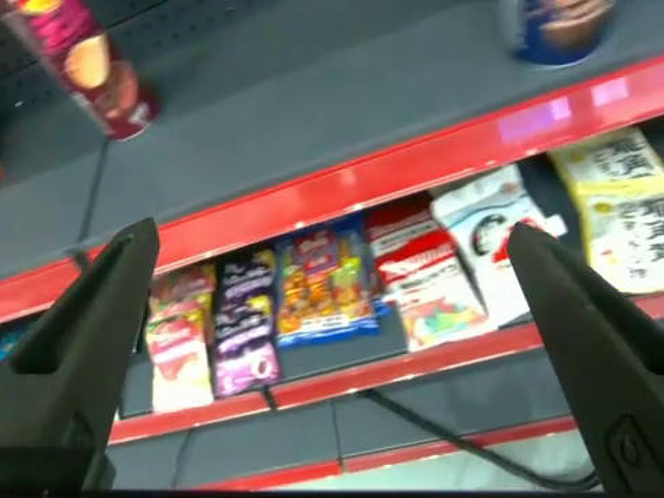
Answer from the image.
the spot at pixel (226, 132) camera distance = 16.7 in.
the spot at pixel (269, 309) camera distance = 30.6 in.
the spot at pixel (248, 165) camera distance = 15.1 in.
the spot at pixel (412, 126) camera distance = 13.7 in.
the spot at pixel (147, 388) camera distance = 31.1 in.
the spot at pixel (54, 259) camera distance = 15.9 in.
